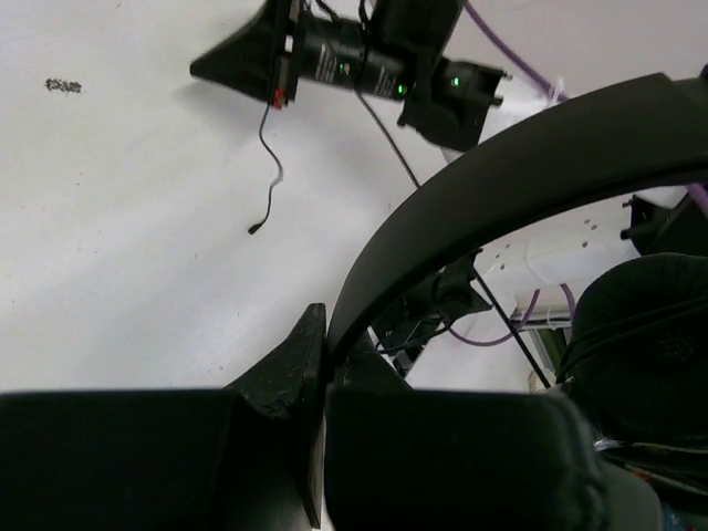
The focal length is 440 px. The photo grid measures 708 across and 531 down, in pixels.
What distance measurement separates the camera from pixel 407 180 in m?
0.754

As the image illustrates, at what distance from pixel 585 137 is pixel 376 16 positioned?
1.166ft

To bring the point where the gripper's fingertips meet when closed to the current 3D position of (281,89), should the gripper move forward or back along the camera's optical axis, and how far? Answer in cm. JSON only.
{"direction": "forward", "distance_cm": 24.7}

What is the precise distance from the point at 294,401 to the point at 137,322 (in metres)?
0.389

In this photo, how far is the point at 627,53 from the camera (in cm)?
61.3

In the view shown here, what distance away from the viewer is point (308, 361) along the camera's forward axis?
97mm

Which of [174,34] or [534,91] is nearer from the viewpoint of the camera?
[534,91]

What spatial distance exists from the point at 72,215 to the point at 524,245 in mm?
472

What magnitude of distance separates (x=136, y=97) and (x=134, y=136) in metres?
0.043

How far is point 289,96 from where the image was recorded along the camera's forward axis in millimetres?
401

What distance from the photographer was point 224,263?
48.2 cm

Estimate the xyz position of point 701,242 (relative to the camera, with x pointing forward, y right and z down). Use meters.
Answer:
(0.365, 0.295, -0.023)

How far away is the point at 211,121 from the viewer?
0.499 metres

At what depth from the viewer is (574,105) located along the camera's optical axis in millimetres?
72

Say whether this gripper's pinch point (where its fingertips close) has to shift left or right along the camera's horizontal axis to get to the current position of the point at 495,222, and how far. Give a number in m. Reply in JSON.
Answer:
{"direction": "right", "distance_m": 0.028}

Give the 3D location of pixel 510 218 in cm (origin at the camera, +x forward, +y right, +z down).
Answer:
(6.5, 2.4, -0.8)

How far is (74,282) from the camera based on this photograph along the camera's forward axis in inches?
14.84

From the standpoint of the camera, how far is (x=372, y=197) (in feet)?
2.233

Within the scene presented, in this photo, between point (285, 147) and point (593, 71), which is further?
point (593, 71)

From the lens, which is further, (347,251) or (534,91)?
(347,251)

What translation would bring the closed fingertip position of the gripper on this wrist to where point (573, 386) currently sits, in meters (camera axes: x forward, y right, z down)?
(0.017, 0.091, 0.029)

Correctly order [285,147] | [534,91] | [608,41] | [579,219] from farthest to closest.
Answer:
[608,41]
[285,147]
[579,219]
[534,91]

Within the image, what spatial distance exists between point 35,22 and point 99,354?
0.303m

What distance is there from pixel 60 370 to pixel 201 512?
40.4cm

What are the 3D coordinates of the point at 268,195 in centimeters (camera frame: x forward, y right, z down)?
(53.9, -10.6, -9.2)

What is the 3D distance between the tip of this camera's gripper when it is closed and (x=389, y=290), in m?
0.071

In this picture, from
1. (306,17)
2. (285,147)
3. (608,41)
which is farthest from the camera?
(608,41)
